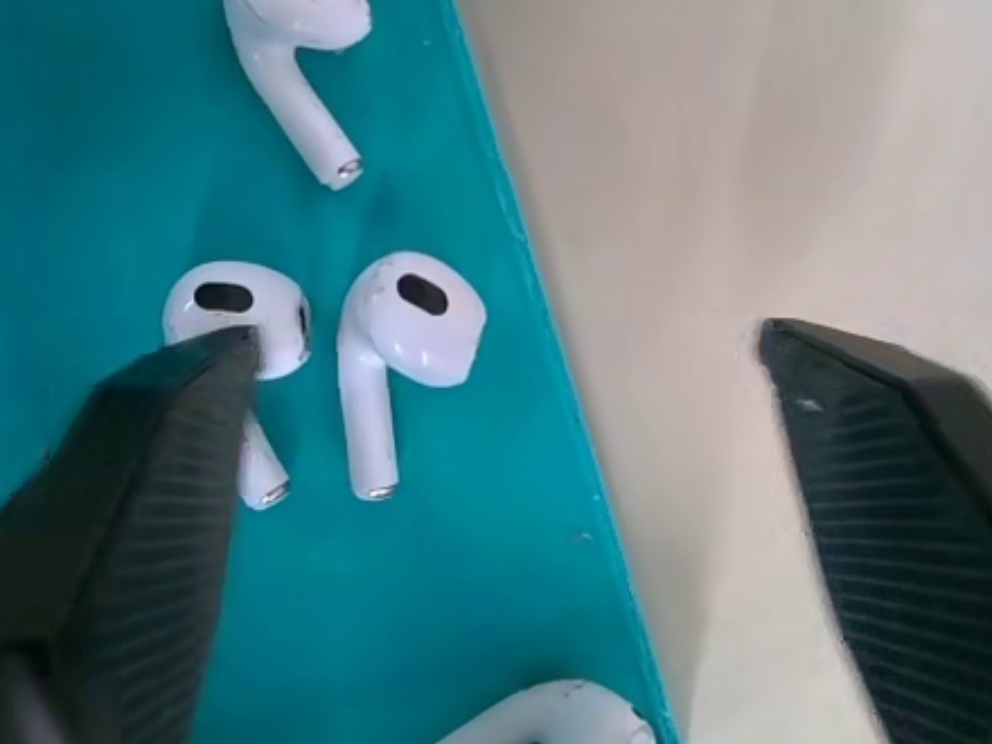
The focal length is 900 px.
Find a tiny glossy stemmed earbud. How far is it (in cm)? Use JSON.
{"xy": [415, 319], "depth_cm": 13.4}
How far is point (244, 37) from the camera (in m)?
0.140
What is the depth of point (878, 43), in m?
0.150
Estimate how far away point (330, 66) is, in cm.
14.6
